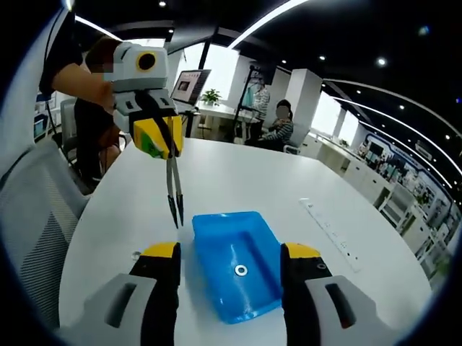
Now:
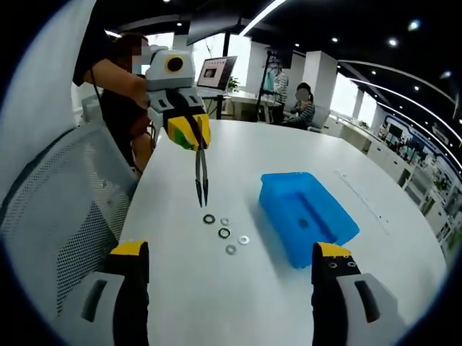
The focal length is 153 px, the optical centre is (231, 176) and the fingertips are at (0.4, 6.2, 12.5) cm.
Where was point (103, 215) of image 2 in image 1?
[62, 232]
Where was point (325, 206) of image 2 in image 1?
[271, 253]
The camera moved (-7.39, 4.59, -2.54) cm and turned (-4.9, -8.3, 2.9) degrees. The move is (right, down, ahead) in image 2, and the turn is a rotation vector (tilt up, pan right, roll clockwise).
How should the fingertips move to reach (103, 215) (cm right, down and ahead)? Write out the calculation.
In image 1: (62, 232)
Lens distortion: too large to triangulate
Depth ≈ 18.6 cm
Right of the camera ≈ -22.0 cm
Down from the camera ≈ 6.8 cm
From the fingertips = (right, down, depth) − fingertips = (-22.0, 6.8, 18.6) − (0.4, 6.2, 12.5) = (-22.4, 0.6, 6.1) cm
Between the fingers? no
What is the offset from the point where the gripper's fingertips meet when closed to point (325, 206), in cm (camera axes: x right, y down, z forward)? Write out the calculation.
In image 1: (271, 253)
Lens distortion: too large to triangulate
Depth ≈ 24.3 cm
Right of the camera ≈ 17.6 cm
Down from the camera ≈ 5.7 cm
From the fingertips = (right, down, depth) − fingertips = (17.6, 5.7, 24.3) − (0.4, 6.2, 12.5) = (17.2, -0.5, 11.8) cm
Between the fingers? no
